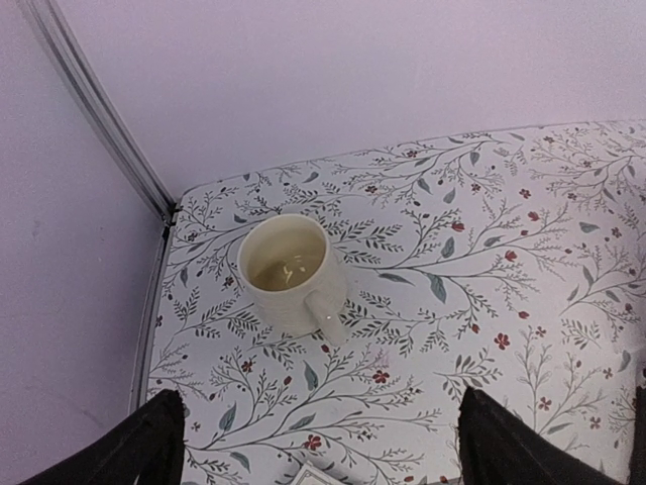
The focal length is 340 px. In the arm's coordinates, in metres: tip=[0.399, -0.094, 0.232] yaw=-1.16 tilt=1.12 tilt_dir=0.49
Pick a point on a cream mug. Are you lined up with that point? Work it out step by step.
Cream mug: pixel (306, 288)
Spot straight below the gripper: (363, 449)
Offset right in the picture: about -0.038 m
Offset up in the picture: about 0.129 m
Picture right, in the arm's axes = (cos(yaw), sin(yaw)) = (cos(-1.16), sin(-1.16)) = (0.399, -0.917)
Picture up, in the arm's axes = (-sin(yaw), cos(yaw)) = (0.917, 0.399)
Move = offset right * picture right + offset up * picture up = -0.038 * (0.399, -0.917) + 0.129 * (0.917, 0.399) = (0.103, 0.086) m
New position = tip + move = (0.399, -0.094) + (0.103, 0.086) = (0.502, -0.008) m
Distance to move = sqrt(0.103^2 + 0.086^2) = 0.134 m
Lined up (within 0.02 m)? 0.134 >= 0.02, so no
